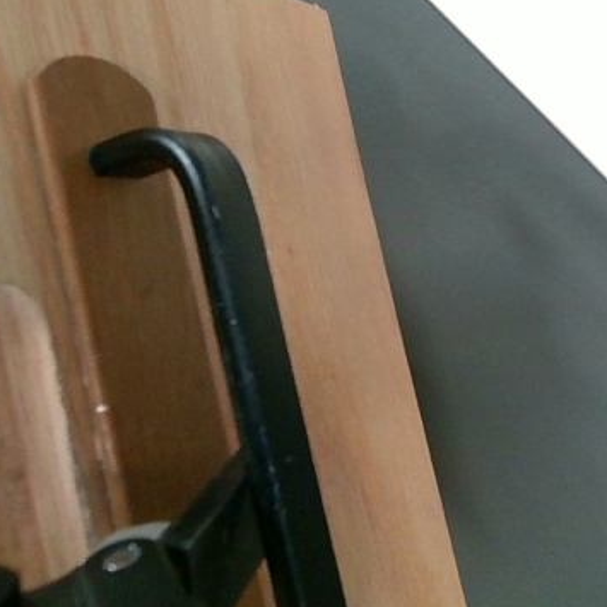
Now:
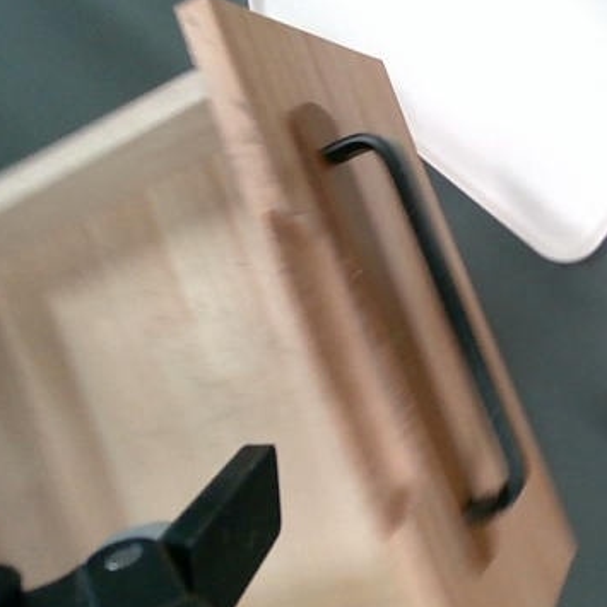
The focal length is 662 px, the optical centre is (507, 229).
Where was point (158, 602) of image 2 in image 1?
on the gripper
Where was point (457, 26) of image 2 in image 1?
out of view
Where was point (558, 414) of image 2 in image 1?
out of view
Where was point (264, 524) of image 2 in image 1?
on the gripper
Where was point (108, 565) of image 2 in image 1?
on the gripper
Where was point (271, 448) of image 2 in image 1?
on the gripper
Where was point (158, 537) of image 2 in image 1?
on the gripper
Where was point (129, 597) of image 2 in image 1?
on the gripper
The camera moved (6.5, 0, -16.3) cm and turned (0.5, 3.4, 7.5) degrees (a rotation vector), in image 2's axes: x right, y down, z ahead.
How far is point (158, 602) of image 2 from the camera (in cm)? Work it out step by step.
Match in image 1: it moves with the camera, so can't triangulate
Estimated depth ≈ 8.5 cm
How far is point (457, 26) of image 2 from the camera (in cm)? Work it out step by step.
Match in image 1: out of view, so can't triangulate
Estimated depth ≈ 52.7 cm
